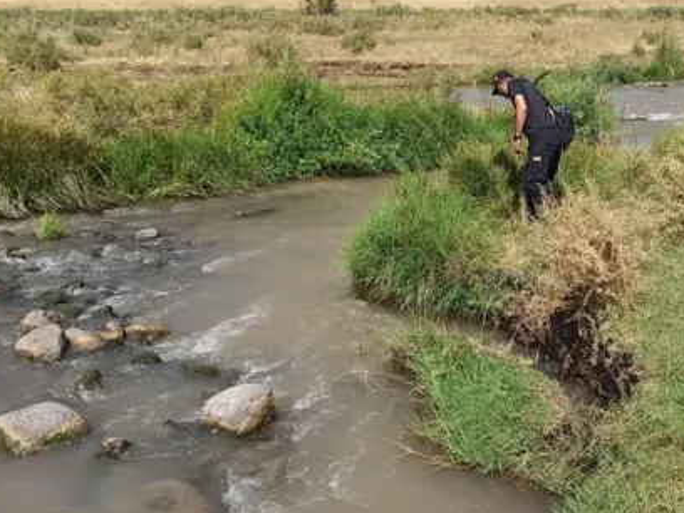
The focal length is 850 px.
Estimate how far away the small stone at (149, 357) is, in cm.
763.1
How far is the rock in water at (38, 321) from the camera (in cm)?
825.8
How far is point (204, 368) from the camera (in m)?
7.479
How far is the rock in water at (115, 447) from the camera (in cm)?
616.0
